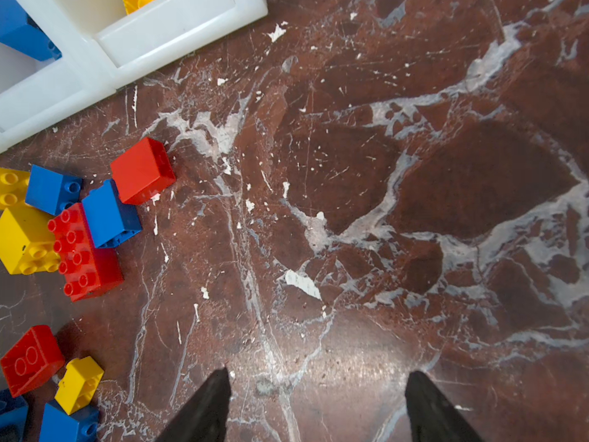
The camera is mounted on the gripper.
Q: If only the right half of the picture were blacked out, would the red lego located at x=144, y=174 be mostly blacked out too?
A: no
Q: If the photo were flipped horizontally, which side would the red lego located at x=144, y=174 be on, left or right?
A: right
